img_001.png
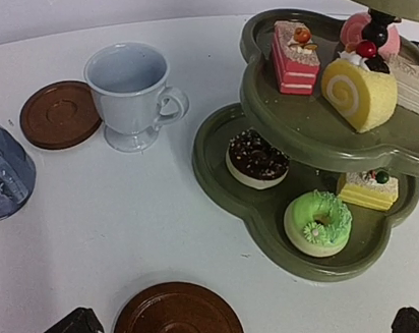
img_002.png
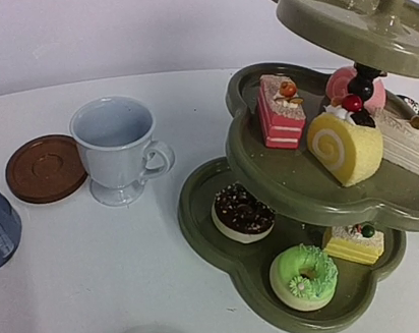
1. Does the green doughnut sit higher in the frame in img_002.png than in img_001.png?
no
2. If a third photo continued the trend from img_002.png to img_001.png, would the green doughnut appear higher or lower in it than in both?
higher
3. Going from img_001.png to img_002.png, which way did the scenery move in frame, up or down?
down
